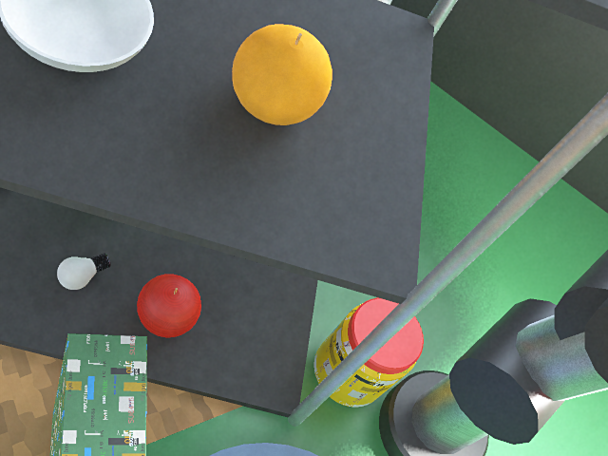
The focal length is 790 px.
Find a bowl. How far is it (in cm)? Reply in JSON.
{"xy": [79, 30], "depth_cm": 62.6}
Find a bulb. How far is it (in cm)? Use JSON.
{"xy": [81, 270], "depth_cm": 80.9}
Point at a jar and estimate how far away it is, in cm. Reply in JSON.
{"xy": [379, 365], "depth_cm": 78.4}
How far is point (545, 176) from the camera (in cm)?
45.3
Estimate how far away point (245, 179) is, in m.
0.611
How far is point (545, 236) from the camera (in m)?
1.102
